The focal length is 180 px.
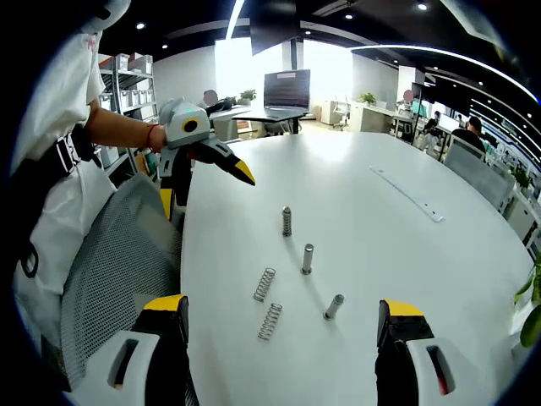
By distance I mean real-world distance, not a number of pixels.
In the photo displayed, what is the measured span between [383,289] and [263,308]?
0.181m

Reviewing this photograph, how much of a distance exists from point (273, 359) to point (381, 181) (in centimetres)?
51.2

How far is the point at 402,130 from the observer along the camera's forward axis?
9.825 feet

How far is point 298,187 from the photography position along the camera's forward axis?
0.441 meters

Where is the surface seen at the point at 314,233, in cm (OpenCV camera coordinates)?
(6.6, 3.1, 32.3)

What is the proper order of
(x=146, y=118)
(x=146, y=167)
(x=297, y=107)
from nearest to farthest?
(x=297, y=107) < (x=146, y=167) < (x=146, y=118)

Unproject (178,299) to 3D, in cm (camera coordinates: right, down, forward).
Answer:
(-8.4, 7.1, 12.2)

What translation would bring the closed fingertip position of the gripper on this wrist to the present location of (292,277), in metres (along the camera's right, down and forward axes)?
(0.017, 0.030, 0.129)

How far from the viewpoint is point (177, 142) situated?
0.240m

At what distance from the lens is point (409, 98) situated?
243.4 cm

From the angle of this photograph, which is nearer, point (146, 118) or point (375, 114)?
point (146, 118)

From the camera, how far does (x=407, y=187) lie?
0.445 meters

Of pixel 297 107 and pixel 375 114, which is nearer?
pixel 297 107

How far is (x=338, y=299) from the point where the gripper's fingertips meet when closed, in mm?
78

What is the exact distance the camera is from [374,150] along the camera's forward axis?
669 mm

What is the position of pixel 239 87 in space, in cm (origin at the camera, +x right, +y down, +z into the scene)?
(-85.9, -280.1, 311.8)

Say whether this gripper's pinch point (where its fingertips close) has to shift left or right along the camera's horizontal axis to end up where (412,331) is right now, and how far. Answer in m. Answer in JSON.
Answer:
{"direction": "right", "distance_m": 0.087}

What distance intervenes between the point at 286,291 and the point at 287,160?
0.445m

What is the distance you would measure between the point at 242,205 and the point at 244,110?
2.053 m

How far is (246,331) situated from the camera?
193mm

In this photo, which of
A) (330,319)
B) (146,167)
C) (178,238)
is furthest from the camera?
(146,167)

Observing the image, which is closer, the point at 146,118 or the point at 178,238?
the point at 178,238

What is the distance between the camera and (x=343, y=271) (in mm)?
257

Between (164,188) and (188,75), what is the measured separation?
4.154m

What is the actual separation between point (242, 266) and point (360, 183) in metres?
0.379

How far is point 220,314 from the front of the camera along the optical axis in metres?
0.210

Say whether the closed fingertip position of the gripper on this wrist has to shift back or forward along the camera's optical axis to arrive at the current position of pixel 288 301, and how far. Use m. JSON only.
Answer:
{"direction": "forward", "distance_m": 0.101}
